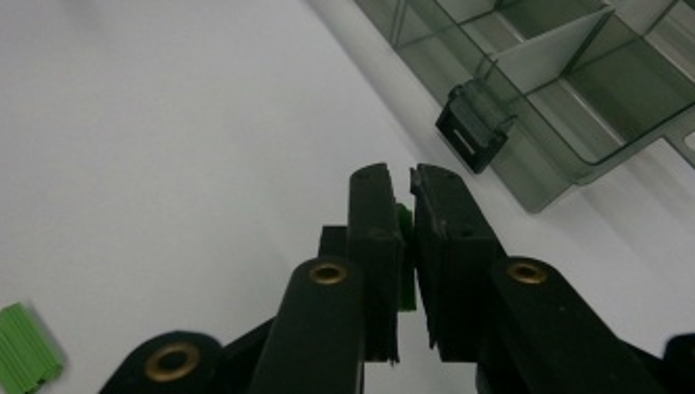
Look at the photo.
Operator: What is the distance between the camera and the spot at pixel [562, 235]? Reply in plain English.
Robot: The distance between the lens and the spot at pixel [562, 235] is 17 centimeters.
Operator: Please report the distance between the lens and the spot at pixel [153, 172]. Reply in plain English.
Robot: From the lens, the spot at pixel [153, 172] is about 17 centimeters away.
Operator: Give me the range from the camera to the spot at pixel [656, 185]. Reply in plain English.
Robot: The spot at pixel [656, 185] is at a depth of 19 centimeters.
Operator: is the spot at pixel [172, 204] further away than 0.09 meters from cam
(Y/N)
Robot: Y.
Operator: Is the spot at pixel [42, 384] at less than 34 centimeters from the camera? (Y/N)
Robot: Y.
